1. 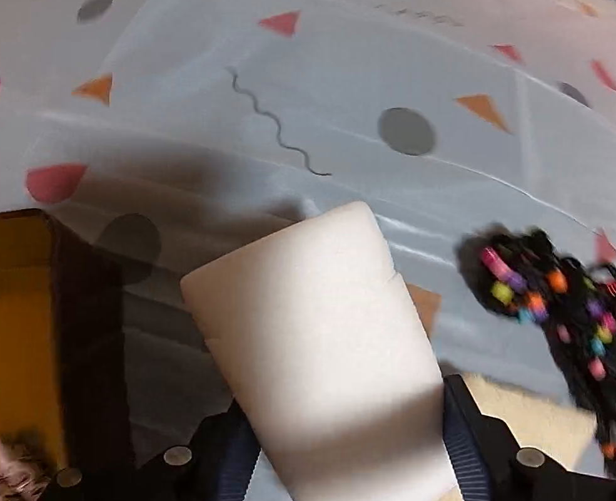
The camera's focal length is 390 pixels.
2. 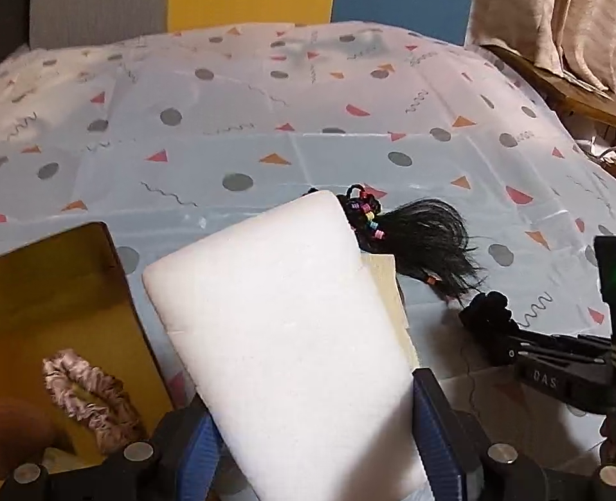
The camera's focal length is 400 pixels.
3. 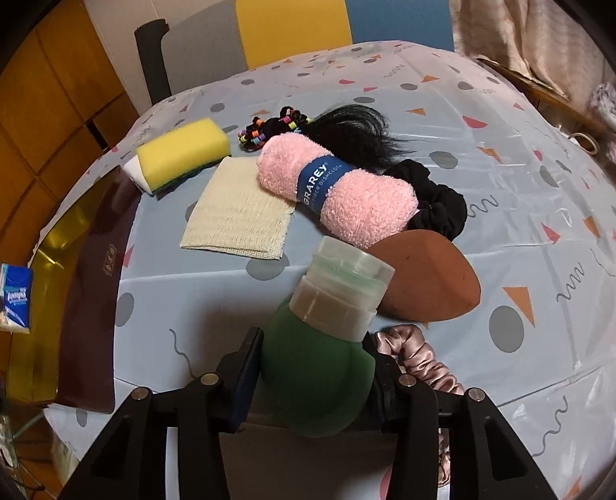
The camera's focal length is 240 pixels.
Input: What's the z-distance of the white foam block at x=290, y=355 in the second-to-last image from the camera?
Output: 3.8 inches
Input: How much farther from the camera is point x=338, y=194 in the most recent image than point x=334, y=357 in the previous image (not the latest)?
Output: 1.7 inches
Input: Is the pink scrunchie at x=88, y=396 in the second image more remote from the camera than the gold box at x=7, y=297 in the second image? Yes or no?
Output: no
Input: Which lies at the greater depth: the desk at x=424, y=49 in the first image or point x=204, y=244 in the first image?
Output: the desk at x=424, y=49 in the first image
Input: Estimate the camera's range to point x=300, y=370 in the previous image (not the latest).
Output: 3.8 inches
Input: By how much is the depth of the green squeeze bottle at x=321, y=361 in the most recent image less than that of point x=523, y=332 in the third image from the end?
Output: 2.9 inches
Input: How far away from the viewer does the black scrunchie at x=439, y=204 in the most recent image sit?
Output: 4.9 inches
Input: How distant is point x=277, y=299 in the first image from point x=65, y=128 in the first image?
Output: 6.0 inches
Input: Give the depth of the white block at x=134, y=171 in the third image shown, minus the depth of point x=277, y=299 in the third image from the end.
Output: 5.9 inches
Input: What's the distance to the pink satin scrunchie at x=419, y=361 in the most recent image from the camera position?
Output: 3.9 inches
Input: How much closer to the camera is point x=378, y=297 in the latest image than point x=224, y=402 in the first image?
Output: 1.6 inches
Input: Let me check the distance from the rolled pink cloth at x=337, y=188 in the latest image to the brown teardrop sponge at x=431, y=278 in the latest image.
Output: 3.0 inches
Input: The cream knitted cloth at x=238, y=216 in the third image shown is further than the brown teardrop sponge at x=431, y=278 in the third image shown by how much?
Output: 3.1 inches
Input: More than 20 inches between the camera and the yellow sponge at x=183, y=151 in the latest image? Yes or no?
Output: no
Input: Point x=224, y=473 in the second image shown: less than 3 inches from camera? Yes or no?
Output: no
